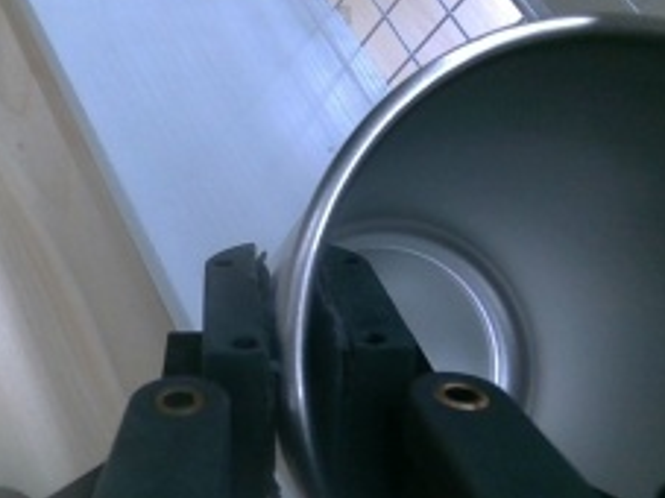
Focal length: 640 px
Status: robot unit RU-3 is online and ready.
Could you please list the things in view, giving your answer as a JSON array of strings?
["round metal container", "black gripper fingers", "white flat surface", "light wooden surface", "wire grid"]
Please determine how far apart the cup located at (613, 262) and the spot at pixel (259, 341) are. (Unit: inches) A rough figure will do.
5 inches
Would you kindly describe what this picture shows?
A dark two-fingered gripper straddles the rim of a shiny round metal container, with a pale flat surface, light wood and part of a wire grid nearby.
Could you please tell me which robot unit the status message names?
The status message names robot unit RU-3.
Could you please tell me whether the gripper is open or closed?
The gripper is closed on the rim of the metal container.
